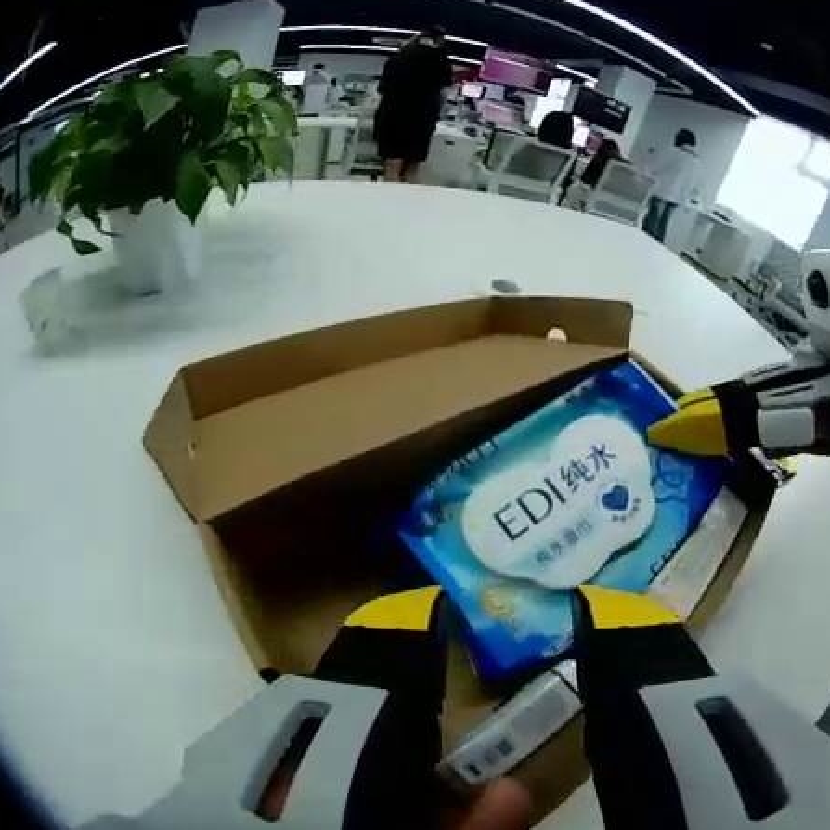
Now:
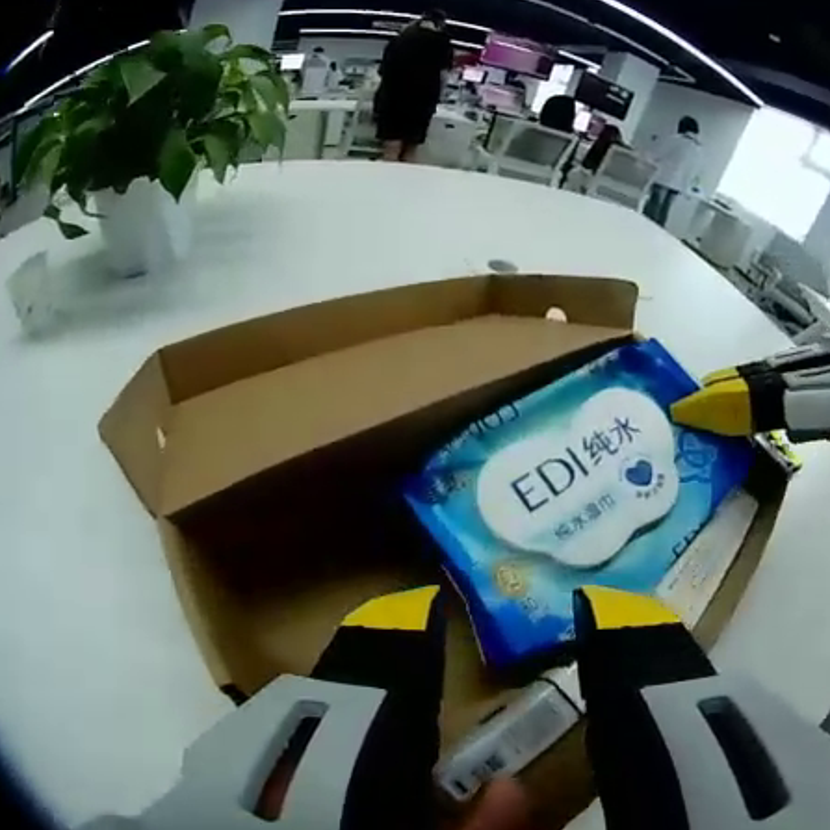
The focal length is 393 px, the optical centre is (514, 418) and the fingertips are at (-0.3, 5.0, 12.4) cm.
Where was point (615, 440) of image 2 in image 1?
[592, 468]
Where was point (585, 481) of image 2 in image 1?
[563, 509]
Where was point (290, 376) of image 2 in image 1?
[308, 394]
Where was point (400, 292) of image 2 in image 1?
[407, 315]
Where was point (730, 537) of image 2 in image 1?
[714, 549]
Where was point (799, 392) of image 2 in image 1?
[771, 412]
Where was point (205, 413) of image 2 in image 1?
[228, 428]
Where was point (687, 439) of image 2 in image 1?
[665, 460]
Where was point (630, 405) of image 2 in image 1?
[607, 431]
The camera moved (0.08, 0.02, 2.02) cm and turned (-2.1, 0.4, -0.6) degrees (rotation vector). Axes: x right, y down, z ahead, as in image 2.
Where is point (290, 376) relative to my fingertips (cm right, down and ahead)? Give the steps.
Same point in image 1: (308, 394)
Lens distortion: too large to triangulate
Depth: about 22.0 cm
Right of the camera: about -14.2 cm
Down from the camera: about -2.7 cm
Offset = (right, down, depth) - fingertips = (-14.2, -2.7, 22.0) - (-0.3, 5.0, 12.4) = (-13.9, -7.7, 9.6) cm
Is that point where the fingertips would close? no
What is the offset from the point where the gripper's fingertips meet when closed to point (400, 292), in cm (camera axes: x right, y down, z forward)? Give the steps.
Same point in image 1: (407, 315)
Lens distortion: small
Without the rotation = (407, 315) rotated by (2.1, -0.4, 0.6) degrees = (404, 298)
Shift in y = 298 - 292 = 6 px, too small to triangulate
Depth: about 29.5 cm
Right of the camera: about -9.2 cm
Down from the camera: about -10.1 cm
Offset = (right, down, depth) - fingertips = (-9.2, -10.1, 29.5) - (-0.3, 5.0, 12.4) = (-8.9, -15.1, 17.1) cm
Is that point where the fingertips would close? no
